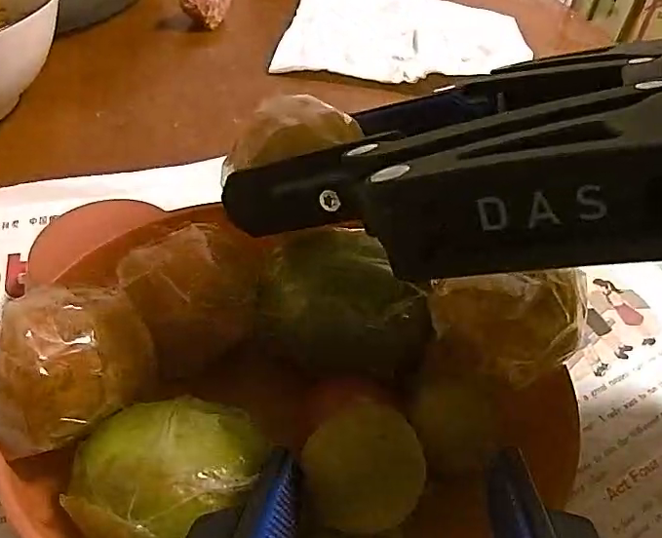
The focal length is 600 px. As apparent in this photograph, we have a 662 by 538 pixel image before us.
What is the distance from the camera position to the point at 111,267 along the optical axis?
0.563 feet

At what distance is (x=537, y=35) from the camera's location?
1.399ft

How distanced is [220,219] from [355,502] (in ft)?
0.33

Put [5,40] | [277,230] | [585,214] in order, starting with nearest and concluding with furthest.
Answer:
[585,214], [277,230], [5,40]

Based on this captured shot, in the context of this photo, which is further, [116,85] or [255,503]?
[116,85]

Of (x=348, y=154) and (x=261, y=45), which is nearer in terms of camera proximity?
(x=348, y=154)

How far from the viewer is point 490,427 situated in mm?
148

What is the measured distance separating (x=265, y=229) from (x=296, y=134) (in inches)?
1.05

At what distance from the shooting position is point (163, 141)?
10.32 inches

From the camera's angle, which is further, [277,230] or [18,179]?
[18,179]

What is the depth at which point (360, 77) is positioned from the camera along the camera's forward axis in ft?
1.06

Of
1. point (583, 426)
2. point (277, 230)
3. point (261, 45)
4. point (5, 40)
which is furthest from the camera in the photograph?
point (261, 45)

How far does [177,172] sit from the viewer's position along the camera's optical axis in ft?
0.76

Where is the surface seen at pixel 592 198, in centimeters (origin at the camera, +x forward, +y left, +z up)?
(8.1, -3.8, 1.1)

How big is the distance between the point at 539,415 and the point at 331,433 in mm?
68

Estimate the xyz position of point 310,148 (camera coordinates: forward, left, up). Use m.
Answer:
(0.157, 0.006, 0.032)

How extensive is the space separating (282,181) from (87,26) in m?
0.29

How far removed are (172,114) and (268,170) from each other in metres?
0.15

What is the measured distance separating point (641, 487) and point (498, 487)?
9.6 centimetres

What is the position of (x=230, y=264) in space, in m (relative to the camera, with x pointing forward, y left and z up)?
(0.160, 0.027, 0.001)

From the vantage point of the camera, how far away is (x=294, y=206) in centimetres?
14.2

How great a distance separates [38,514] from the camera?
119 millimetres

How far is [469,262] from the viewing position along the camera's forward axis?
0.314ft
